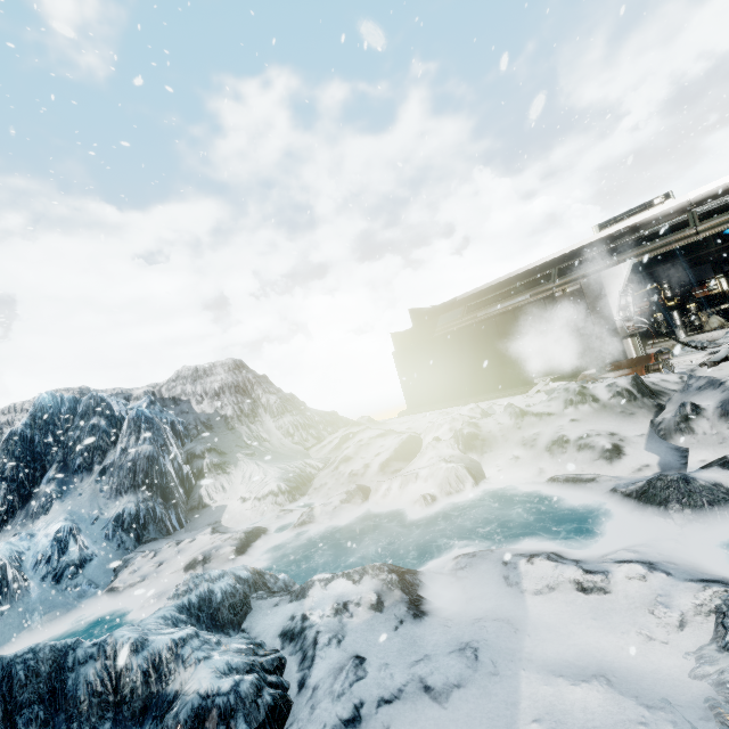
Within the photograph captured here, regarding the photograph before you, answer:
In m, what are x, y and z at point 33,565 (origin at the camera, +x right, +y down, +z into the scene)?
(-6.54, 3.97, 7.20)

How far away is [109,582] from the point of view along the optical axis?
7016 mm

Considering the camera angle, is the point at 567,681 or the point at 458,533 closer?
the point at 567,681

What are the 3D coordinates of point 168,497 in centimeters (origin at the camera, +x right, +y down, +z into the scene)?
(-552, 373, 1023)

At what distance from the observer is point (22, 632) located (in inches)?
227

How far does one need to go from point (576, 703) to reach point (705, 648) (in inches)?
39.3

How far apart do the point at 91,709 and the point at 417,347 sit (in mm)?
14115

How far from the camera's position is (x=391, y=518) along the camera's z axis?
7.06 metres

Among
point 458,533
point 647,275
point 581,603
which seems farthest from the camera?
point 647,275

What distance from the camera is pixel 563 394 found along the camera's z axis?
8148mm

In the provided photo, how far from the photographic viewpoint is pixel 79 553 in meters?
7.67

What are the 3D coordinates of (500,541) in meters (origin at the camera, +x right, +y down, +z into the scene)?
(1.90, 2.48, 5.10)

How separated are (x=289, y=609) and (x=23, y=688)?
2165 mm

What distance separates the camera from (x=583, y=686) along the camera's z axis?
244cm

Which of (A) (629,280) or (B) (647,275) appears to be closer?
(A) (629,280)

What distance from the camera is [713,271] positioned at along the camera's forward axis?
14867 millimetres

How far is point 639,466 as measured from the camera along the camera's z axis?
18.3 feet

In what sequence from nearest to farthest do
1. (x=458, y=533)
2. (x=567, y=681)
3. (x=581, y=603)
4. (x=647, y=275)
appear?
(x=567, y=681) → (x=581, y=603) → (x=458, y=533) → (x=647, y=275)

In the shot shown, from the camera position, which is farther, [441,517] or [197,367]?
[197,367]

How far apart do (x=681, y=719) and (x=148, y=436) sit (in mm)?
13145

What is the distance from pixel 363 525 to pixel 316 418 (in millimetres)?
9317

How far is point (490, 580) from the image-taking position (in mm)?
3928

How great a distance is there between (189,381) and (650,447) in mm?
16657
